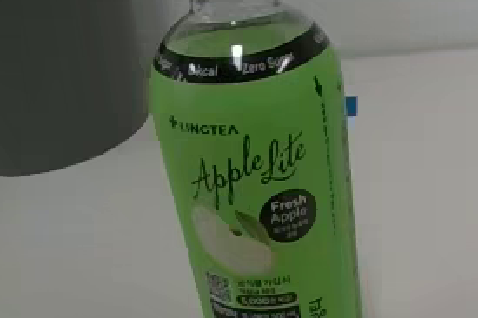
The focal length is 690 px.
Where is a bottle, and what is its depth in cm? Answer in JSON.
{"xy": [249, 117], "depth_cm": 19.3}
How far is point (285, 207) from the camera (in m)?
0.21
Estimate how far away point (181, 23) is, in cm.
20.3
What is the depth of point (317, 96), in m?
0.20
